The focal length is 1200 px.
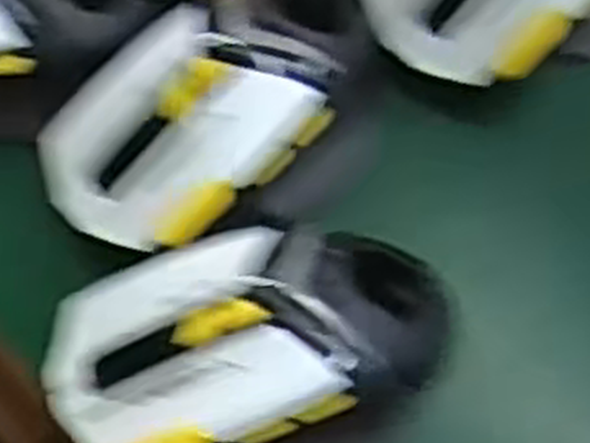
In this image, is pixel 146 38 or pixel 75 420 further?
pixel 146 38

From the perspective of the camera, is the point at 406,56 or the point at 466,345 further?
the point at 466,345

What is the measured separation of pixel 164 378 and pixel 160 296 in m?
0.025

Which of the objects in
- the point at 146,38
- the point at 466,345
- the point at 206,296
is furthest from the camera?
the point at 466,345

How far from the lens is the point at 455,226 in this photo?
0.830 m

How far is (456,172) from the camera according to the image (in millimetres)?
824

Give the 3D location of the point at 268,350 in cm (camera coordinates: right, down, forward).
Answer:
(-0.7, 3.6, 33.4)

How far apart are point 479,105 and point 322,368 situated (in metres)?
0.118

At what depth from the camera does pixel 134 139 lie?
0.370 metres

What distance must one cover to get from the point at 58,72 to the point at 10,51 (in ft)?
0.057

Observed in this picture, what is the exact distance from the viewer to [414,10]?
0.401m

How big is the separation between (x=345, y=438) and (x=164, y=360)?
0.058 meters

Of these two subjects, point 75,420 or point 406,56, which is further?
point 406,56

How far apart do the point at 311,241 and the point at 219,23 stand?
7.8cm

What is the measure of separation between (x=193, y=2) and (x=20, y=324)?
0.119 meters

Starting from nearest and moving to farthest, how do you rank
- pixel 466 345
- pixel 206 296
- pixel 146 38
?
pixel 206 296 < pixel 146 38 < pixel 466 345

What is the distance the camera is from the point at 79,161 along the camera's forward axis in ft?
1.231

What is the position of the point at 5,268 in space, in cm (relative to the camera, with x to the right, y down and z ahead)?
(-9.6, 1.6, 39.4)

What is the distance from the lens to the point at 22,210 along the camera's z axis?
39.4 centimetres

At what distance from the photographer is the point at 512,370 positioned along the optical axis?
78.8 cm

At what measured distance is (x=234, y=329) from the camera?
0.336 metres

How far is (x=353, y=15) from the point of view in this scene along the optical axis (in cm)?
40.2

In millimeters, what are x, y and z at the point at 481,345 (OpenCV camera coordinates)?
(125, 84, 820)
